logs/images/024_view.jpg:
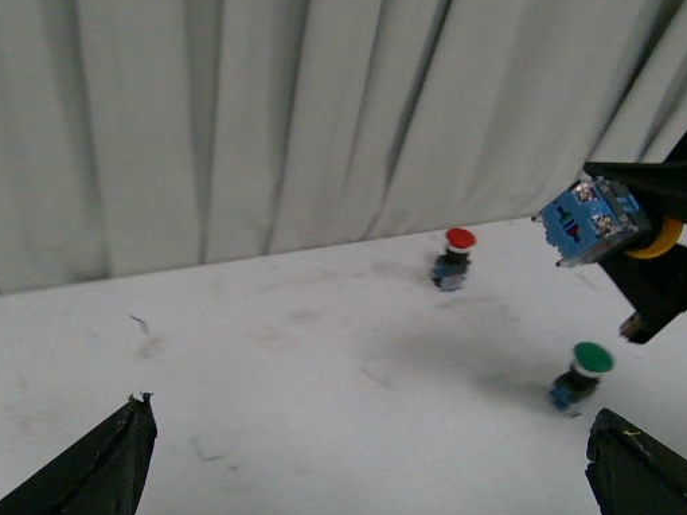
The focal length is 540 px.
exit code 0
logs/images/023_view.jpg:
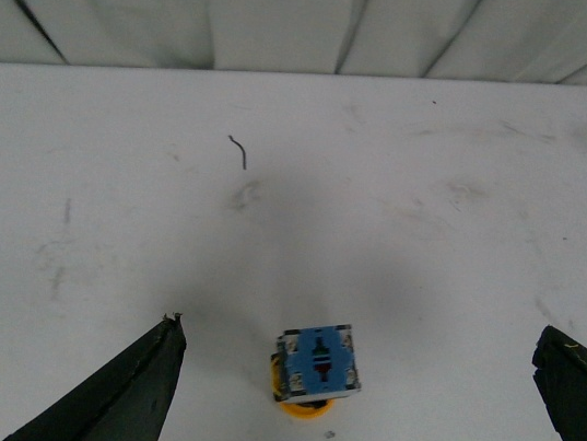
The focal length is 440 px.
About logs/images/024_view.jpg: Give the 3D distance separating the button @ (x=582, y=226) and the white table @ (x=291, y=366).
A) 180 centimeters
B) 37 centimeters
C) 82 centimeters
B) 37 centimeters
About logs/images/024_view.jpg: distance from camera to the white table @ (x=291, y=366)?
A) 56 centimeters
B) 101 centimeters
A) 56 centimeters
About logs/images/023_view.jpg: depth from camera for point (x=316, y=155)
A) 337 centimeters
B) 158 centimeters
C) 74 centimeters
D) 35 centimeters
D) 35 centimeters
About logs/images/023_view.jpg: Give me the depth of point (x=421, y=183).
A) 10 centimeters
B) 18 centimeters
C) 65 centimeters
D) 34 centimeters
D) 34 centimeters
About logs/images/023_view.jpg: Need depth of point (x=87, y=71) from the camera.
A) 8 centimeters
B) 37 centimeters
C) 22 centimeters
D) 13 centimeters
B) 37 centimeters
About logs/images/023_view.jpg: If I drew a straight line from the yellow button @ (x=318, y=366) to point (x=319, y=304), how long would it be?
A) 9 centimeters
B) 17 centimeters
A) 9 centimeters
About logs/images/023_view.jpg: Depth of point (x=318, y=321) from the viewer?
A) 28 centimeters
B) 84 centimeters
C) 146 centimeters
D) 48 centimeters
A) 28 centimeters
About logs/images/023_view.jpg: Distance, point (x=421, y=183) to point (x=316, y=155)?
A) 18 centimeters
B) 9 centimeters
B) 9 centimeters
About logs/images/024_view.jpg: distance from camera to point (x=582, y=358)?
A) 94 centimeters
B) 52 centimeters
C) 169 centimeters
B) 52 centimeters
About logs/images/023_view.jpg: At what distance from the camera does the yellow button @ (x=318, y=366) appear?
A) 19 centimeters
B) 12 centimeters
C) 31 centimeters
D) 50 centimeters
A) 19 centimeters
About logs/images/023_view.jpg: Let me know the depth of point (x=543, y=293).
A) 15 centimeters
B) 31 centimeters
B) 31 centimeters
